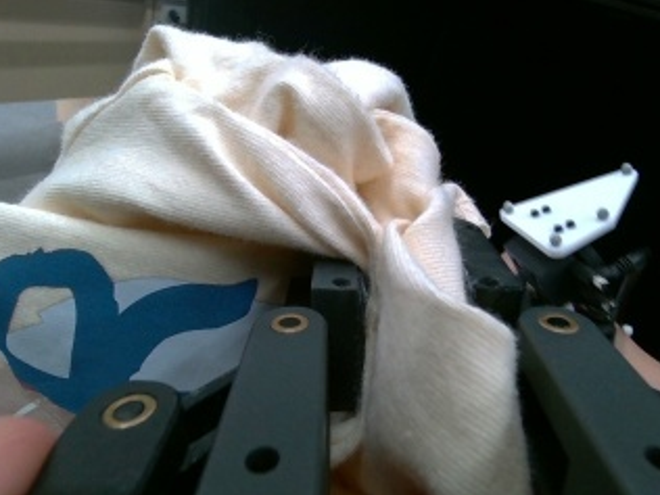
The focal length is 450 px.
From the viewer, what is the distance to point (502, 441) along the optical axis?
0.066 m

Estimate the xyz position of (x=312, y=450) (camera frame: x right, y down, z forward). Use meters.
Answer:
(-0.002, 0.023, 0.051)

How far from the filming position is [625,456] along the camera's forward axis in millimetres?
48

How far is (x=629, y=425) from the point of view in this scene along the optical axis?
52 millimetres

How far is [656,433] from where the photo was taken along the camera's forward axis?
51 millimetres

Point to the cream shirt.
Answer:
[253,174]

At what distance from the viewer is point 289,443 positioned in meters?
0.053

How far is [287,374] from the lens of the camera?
6.4 cm

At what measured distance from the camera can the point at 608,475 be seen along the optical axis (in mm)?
47

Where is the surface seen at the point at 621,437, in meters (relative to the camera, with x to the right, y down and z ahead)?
(0.034, 0.022, 0.051)

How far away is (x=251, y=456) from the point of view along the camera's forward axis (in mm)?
52
